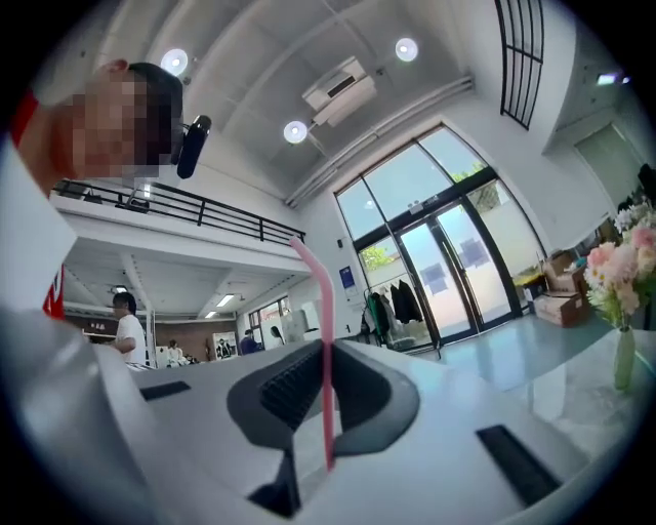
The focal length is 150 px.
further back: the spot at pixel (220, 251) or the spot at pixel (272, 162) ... spot at pixel (272, 162)
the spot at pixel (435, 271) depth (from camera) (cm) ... 258
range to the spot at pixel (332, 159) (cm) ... 346
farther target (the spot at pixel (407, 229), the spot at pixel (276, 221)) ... spot at pixel (276, 221)
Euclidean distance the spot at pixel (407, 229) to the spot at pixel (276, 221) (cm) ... 300
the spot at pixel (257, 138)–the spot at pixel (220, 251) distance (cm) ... 333
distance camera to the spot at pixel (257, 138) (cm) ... 327
